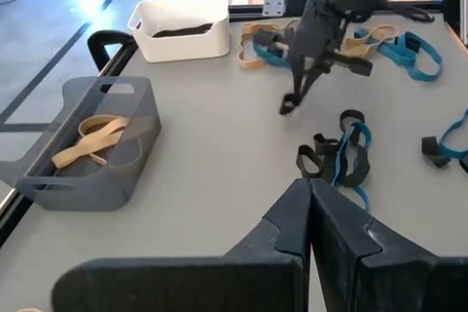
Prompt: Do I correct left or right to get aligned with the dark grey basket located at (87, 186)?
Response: left

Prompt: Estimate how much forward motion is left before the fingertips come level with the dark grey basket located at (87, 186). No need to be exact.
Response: 0.23 meters

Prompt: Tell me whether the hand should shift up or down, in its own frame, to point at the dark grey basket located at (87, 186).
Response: down

